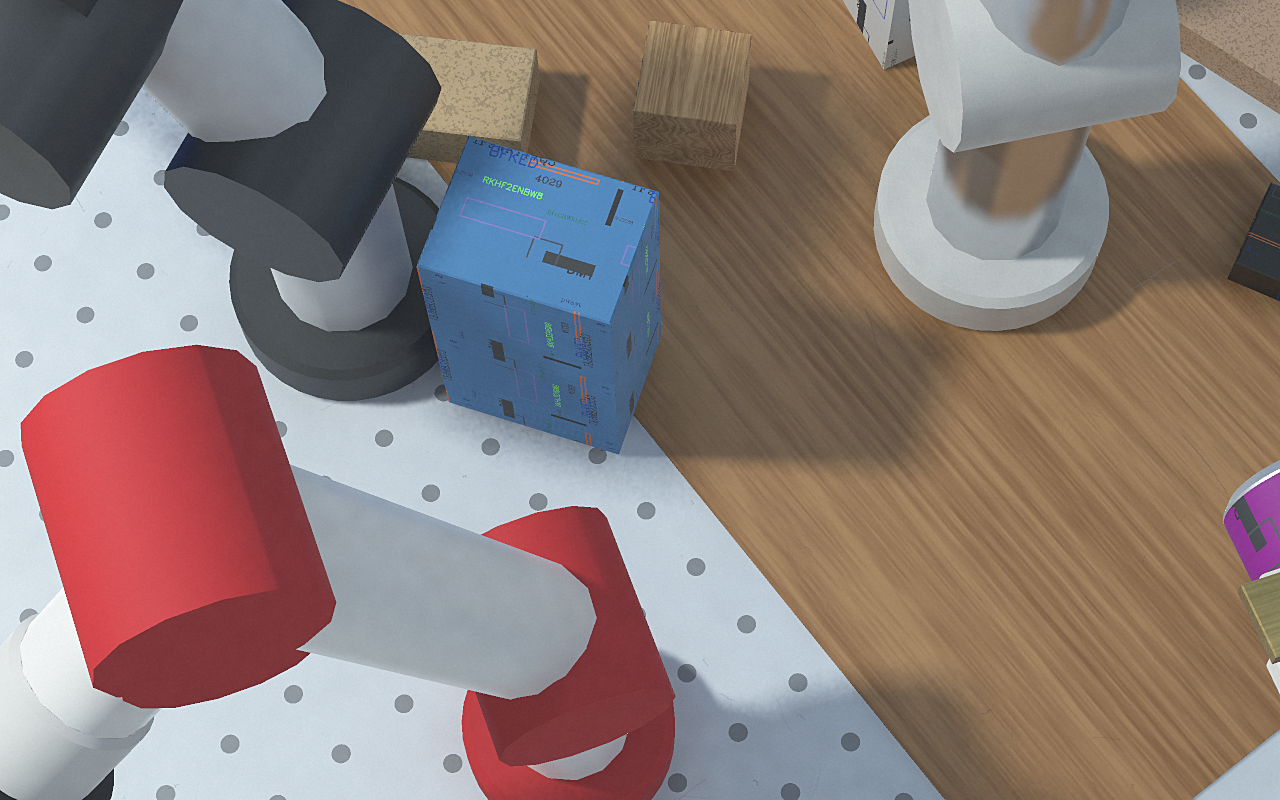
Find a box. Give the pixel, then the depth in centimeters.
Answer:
(544, 293), 103.9 centimeters

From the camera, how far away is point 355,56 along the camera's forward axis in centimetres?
102.6

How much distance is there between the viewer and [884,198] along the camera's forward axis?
47.03 inches

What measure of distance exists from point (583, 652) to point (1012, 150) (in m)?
0.307

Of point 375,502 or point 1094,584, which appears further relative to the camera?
point 1094,584

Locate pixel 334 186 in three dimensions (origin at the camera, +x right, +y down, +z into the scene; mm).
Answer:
(-126, -88, 1018)

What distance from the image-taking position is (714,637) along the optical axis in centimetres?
115.3

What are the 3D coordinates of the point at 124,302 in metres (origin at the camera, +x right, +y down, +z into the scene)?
(-0.255, -0.048, 1.218)

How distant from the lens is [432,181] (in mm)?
1240

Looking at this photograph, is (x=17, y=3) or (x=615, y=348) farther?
(x=615, y=348)

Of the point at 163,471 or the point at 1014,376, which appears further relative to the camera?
the point at 1014,376

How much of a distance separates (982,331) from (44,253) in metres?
0.468

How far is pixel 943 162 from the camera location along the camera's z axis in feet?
3.724

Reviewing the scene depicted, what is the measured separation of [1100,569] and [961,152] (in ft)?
0.696

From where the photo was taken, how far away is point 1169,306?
3.966ft

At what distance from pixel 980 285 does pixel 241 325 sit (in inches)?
13.95

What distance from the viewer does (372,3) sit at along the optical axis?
4.187 ft

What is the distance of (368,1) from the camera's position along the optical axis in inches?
50.27
